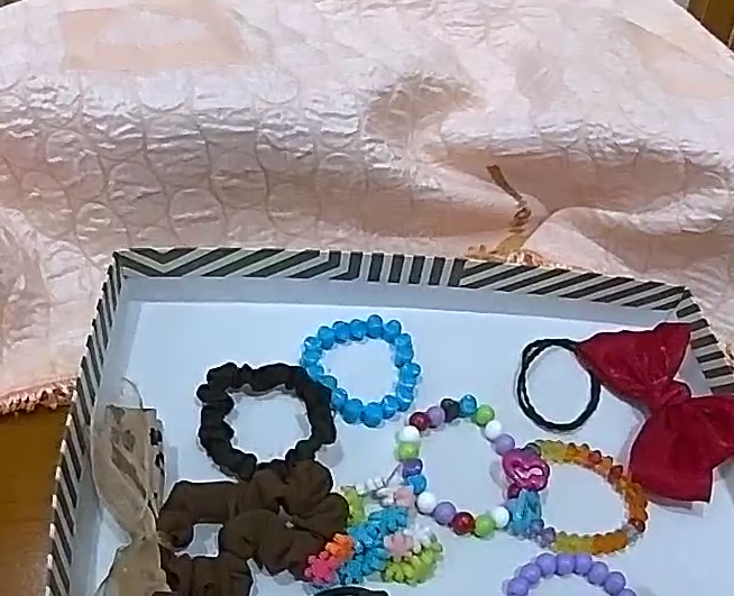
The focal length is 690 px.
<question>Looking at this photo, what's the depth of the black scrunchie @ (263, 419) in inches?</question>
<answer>12.3 in</answer>
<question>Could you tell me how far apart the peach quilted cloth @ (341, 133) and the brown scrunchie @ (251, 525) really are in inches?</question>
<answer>8.0 in</answer>
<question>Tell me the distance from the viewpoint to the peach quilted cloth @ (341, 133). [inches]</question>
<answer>13.9 in</answer>
